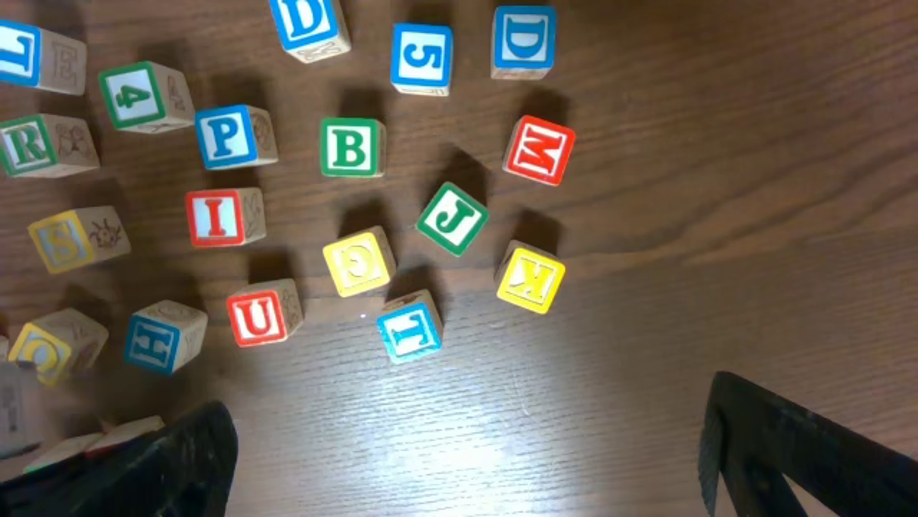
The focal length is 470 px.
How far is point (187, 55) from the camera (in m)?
0.268
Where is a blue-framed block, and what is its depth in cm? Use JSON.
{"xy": [403, 28], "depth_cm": 23.5}
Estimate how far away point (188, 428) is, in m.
0.081
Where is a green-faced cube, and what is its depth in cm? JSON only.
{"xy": [453, 217], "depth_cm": 25.2}
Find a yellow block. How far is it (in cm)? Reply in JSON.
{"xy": [534, 272], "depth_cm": 25.6}
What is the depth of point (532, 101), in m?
0.270
